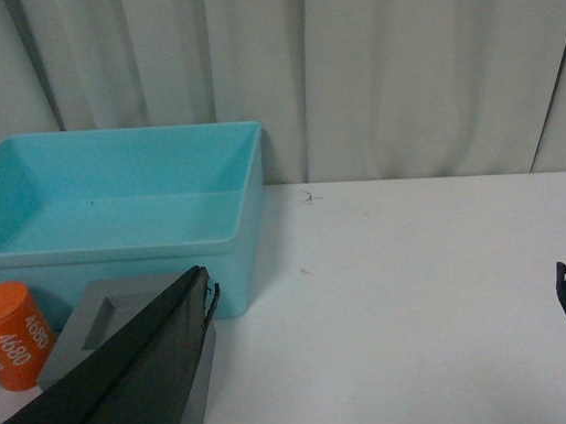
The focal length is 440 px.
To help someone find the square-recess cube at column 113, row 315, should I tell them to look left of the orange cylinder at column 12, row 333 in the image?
no
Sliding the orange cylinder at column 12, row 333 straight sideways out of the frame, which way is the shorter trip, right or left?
left
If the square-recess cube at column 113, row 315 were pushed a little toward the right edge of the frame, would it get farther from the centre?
no
